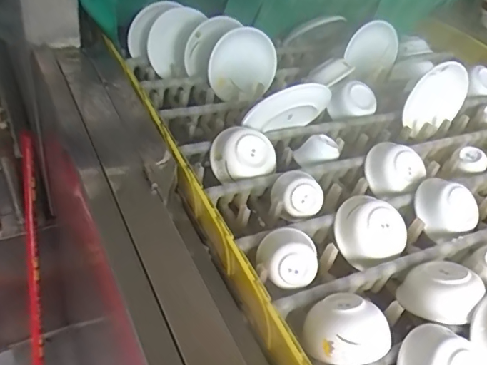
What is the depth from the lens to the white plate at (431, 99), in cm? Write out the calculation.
Edges: (461, 63), (410, 136)
Real size across the view ~ 18.1 cm
Size in the image = sqrt((461 - 410)**2 + (136 - 63)**2) = 89 px
Focal length ~ 470 px
Distance from the camera = focal length * real size / size in the image = 470 * 18.1 / 89 = 95.6 cm
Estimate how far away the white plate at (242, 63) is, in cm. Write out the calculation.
Edges: (231, 30), (231, 99)
Real size across the view ~ 13.8 cm
Size in the image = 99 - 30 = 69 px
Distance from the camera = focal length * real size / size in the image = 470 * 13.8 / 69 = 94.0 cm
